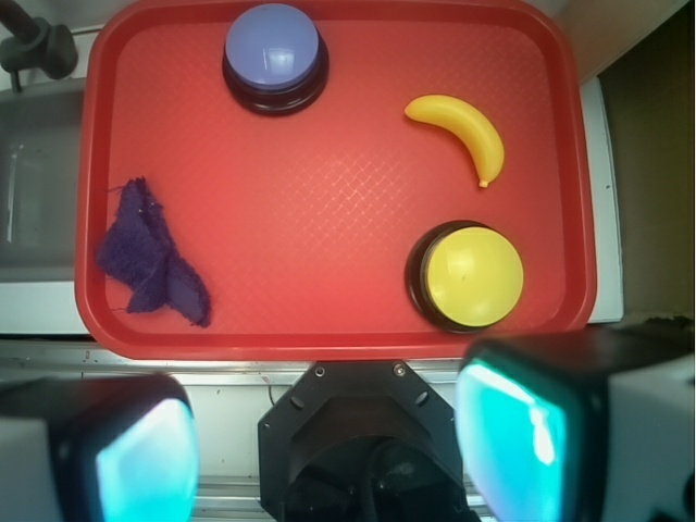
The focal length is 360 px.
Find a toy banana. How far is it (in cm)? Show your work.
Location: (462, 129)
Edge pixels: (425, 96), (500, 168)
Apparent size = √((500 - 425)² + (168 - 96)²) = 104 px
True size ≈ 8.0 cm
Depth = focal length · true size / apparent size = 360 · 8.0 / 104 = 27.7 cm
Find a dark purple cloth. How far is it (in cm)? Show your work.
Location: (150, 258)
Edge pixels: (117, 280), (176, 248)
Apparent size = √((176 - 117)² + (280 - 248)²) = 67 px
True size ≈ 5.1 cm
Depth = focal length · true size / apparent size = 360 · 5.1 / 67 = 27.4 cm
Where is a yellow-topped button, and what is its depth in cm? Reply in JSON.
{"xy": [467, 276], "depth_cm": 24.7}
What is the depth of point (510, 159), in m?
0.291
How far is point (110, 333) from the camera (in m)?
0.268
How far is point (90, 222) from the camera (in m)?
0.271
